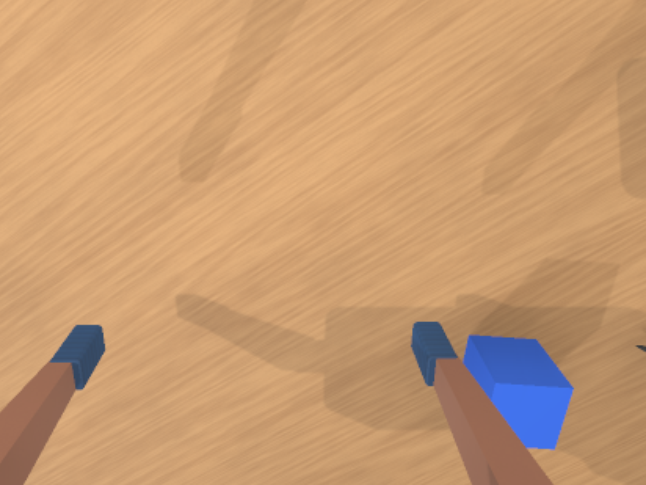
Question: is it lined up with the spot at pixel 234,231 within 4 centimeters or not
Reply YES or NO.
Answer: YES

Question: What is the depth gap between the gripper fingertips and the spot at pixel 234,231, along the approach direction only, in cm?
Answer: Estimated 3.7 centimeters.

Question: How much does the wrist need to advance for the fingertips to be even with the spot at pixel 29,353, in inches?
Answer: It's 1.6 inches.

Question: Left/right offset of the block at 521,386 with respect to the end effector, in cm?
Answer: 9.8 centimeters to the right, approximately.

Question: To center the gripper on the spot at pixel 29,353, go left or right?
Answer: Going by the photo, left.

